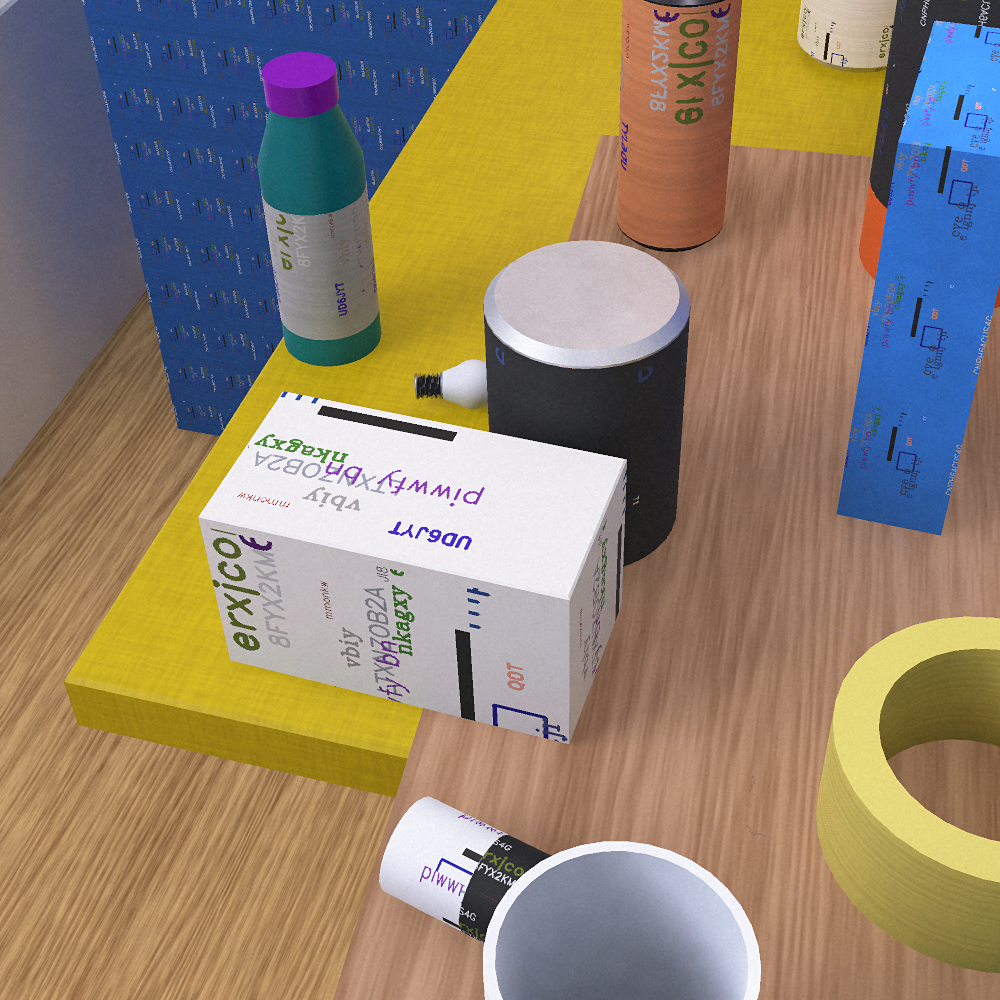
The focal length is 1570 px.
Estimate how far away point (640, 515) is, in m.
0.59
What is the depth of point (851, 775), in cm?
47.8
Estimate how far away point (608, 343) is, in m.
0.54
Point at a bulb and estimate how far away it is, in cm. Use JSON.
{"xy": [457, 385], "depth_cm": 67.1}
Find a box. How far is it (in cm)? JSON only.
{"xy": [420, 562], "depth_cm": 51.1}
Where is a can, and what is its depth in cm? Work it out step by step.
Pixel: (595, 367)
Endpoints: (487, 395), (683, 409)
Span in pixels = sqrt((683 - 487)**2 + (409 - 395)**2) = 196 px
True span ~ 7.2 cm
Distance from the camera = focal length * true span / span in pixels = 1570 * 7.2 / 196 = 57.7 cm
